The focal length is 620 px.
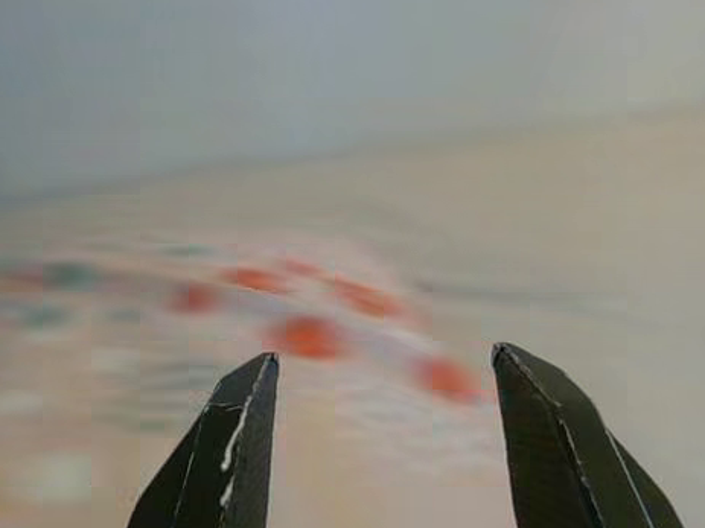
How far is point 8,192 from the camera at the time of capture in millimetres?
785

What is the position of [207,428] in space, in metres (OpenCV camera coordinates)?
(-0.020, 0.023, 0.085)

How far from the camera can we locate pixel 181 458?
0.081m

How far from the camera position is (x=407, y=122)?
89.2 centimetres

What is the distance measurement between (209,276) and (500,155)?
0.490 meters

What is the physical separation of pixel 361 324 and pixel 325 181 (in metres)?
0.396

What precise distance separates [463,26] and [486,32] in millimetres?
37

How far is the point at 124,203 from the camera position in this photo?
2.509 ft

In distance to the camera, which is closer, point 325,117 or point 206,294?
point 206,294

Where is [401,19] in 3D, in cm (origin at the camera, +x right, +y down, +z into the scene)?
(6.3, -32.2, 82.2)

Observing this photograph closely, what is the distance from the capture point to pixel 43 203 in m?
0.773

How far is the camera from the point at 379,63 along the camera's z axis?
0.840 m

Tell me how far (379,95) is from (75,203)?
1.385ft

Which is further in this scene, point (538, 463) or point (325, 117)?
point (325, 117)

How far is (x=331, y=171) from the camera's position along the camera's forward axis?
32.54 inches

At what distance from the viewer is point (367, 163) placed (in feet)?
2.775

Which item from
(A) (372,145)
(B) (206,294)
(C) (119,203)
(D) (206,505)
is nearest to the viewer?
(D) (206,505)

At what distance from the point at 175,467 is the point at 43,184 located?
0.814m

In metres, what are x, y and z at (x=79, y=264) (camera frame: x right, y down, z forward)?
(-0.280, 0.000, 0.634)

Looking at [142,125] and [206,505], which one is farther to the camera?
[142,125]

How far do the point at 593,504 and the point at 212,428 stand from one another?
4.9cm

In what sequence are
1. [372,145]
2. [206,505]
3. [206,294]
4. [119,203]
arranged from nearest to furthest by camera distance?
[206,505] < [206,294] < [119,203] < [372,145]

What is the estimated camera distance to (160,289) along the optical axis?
1.764 ft
